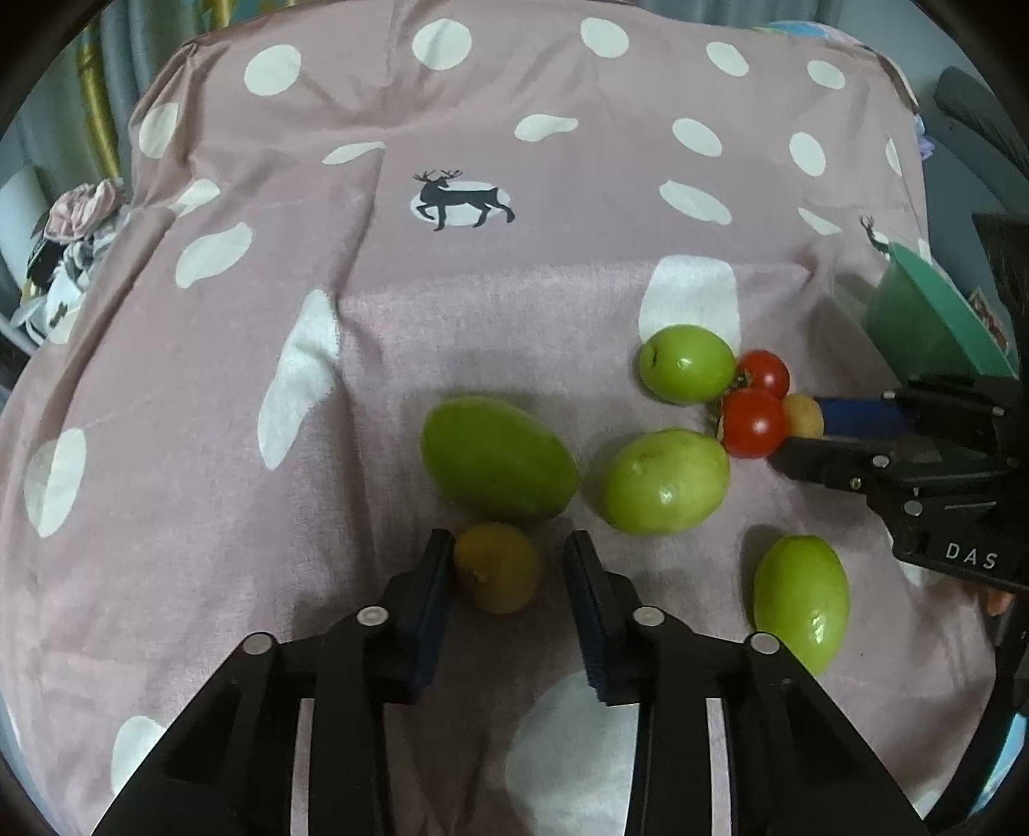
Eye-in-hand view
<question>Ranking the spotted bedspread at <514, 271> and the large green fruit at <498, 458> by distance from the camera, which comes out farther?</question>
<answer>spotted bedspread</answer>
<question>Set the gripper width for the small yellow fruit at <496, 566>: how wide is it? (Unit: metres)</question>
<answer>0.024</answer>
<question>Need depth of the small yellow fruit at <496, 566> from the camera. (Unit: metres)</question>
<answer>0.102</answer>
